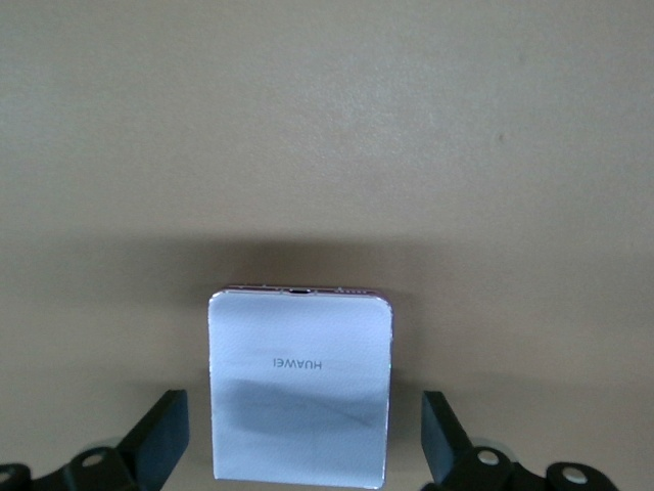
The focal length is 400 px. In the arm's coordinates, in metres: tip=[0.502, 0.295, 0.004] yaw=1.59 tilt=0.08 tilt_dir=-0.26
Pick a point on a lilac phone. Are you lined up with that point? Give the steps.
Lilac phone: pixel (300, 384)
Going straight down, the gripper lands at: (305, 399)
Offset right in the image ~ -0.001 m
Offset up in the image ~ 0.009 m
Image right, in the arm's axes = (cos(yaw), sin(yaw)) = (cos(1.59), sin(1.59)) = (-0.019, 1.000)
Image up, in the arm's axes = (-sin(yaw), cos(yaw)) = (-1.000, -0.019)
Move = offset right * image right + offset up * image up = -0.001 * (-0.019, 1.000) + 0.009 * (-1.000, -0.019) = (-0.009, -0.001) m
New position = tip + move = (0.502, 0.295) + (-0.009, -0.001) = (0.493, 0.294) m
Length of the move = sqrt((-0.009)**2 + (-0.001)**2) = 0.009 m
Lined up (within 0.02 m)? 0.009 < 0.02, so yes
